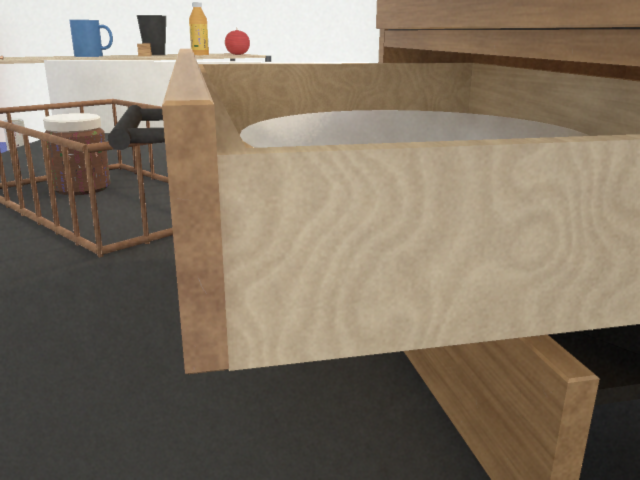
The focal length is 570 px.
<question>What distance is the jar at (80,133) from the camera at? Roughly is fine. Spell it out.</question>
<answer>Seventy-one centimetres.</answer>
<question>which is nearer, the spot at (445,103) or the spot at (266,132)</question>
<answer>The spot at (266,132).</answer>
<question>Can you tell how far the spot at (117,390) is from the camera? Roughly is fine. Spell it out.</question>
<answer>Thirty-four centimetres.</answer>
